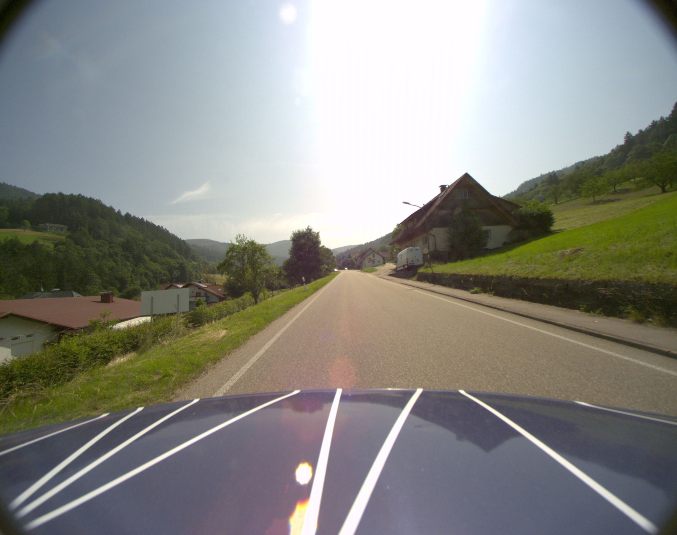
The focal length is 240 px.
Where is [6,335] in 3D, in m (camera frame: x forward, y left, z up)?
(17.05, 23.91, -4.65)

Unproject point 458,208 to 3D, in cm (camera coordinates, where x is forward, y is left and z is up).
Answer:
(3067, -1530, 796)

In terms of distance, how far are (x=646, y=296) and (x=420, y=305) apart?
601cm

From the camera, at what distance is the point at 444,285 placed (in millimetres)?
15804

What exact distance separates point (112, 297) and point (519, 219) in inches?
2301

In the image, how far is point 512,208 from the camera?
3166cm

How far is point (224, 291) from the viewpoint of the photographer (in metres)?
55.7

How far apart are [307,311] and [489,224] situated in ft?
101

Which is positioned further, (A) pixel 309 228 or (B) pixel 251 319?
(A) pixel 309 228

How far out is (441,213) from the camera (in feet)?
101

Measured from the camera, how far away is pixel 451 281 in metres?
14.8

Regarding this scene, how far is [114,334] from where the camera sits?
1302cm

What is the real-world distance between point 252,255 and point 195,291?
34645mm

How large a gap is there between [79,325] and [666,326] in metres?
36.5

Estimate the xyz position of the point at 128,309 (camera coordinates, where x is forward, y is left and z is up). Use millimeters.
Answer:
(33051, 29412, -5438)

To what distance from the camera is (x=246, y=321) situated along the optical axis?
7974 millimetres

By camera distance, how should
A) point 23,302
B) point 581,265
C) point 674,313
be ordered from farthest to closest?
point 23,302
point 581,265
point 674,313

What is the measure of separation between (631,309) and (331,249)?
57.9m

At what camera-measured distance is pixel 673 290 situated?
480cm

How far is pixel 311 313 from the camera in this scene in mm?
9187

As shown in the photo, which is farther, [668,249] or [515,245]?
[515,245]

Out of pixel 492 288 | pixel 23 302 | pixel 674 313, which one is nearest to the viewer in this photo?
pixel 674 313
